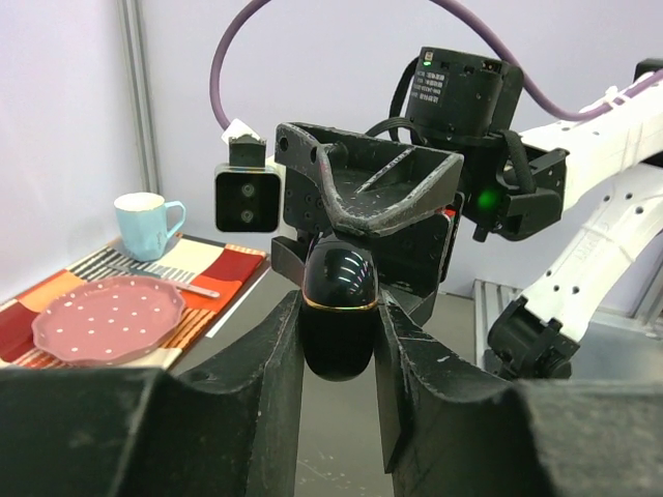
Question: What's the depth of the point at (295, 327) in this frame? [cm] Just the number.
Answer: 11.3

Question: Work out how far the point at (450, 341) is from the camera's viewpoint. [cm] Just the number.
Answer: 63.5

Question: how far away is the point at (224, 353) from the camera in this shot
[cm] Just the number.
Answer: 9.0

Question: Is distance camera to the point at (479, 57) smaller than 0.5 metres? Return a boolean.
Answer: True

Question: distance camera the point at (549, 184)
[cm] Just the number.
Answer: 29.6

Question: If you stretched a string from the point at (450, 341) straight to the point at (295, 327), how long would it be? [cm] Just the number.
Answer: 56.9

